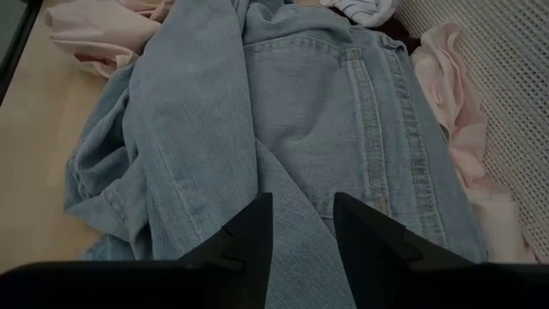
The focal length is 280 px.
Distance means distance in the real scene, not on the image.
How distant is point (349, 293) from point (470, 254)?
7.3 centimetres

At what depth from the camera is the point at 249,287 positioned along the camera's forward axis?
0.204ft

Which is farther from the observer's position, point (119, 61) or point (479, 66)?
point (119, 61)

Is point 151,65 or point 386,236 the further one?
point 151,65

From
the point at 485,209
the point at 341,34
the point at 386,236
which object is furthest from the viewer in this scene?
the point at 341,34

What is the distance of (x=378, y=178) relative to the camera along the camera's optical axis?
16.9cm

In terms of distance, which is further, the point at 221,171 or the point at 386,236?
the point at 221,171

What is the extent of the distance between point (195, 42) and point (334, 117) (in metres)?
0.123

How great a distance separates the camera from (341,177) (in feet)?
0.574

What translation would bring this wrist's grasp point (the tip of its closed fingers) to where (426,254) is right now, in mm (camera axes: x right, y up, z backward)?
(22, -3, 49)

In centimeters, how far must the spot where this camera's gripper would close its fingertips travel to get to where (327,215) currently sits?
6.6

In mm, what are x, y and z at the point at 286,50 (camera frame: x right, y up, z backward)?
(8, 81, -212)

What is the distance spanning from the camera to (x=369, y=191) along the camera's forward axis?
16.7cm

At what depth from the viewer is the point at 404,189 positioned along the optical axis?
0.165 m

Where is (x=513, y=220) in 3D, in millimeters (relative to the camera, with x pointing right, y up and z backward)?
(163, -44, -188)

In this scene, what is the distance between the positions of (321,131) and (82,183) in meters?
0.189

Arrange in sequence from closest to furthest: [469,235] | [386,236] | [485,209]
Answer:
1. [386,236]
2. [469,235]
3. [485,209]

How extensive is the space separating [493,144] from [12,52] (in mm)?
549

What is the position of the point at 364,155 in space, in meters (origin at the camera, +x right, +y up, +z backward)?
(0.056, 0.000, -0.176)

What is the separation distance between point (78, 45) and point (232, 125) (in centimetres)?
21.1

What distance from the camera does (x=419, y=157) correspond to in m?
0.171

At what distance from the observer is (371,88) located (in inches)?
7.80

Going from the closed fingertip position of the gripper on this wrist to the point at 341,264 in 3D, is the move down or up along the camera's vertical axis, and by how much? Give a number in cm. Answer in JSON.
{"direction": "down", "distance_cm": 4.3}

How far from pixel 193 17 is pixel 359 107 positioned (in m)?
0.153

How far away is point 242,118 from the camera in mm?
193

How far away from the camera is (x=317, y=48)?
8.47 inches

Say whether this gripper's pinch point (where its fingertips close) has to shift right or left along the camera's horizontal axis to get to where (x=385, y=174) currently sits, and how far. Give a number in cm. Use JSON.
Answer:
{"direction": "right", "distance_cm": 5.6}
